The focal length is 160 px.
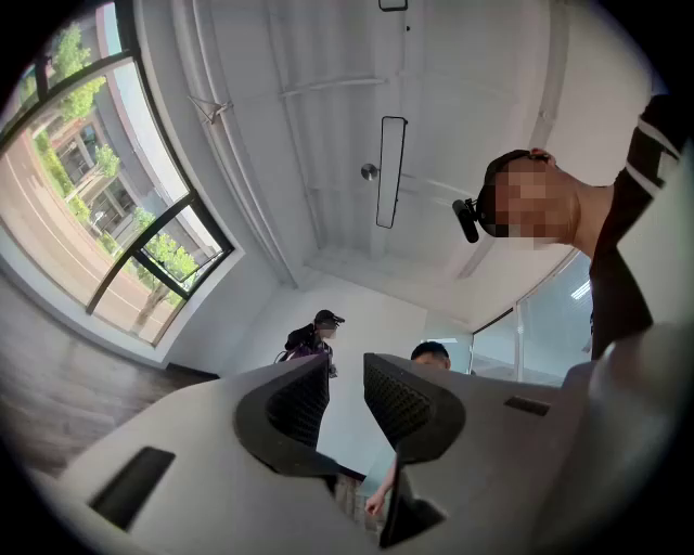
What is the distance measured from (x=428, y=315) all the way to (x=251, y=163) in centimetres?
290.2

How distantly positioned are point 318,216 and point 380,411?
9.779 feet

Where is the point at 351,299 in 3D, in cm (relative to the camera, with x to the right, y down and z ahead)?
(9.8, 37.6, 253.6)

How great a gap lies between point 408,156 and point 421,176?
0.885 ft

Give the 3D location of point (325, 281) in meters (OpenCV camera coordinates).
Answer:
(-0.338, 0.096, 2.778)

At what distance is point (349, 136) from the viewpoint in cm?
161.3

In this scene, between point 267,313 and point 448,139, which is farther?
point 267,313

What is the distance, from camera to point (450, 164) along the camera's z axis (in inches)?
53.65

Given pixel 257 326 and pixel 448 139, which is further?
pixel 257 326

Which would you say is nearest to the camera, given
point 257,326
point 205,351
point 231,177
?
point 231,177

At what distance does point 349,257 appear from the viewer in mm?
3127

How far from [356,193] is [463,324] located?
8.632 feet

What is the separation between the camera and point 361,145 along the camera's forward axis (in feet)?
5.46

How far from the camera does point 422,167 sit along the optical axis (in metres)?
1.53

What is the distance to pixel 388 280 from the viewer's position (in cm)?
276.4

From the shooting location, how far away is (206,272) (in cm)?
167.0

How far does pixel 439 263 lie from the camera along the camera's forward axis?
2.60 metres
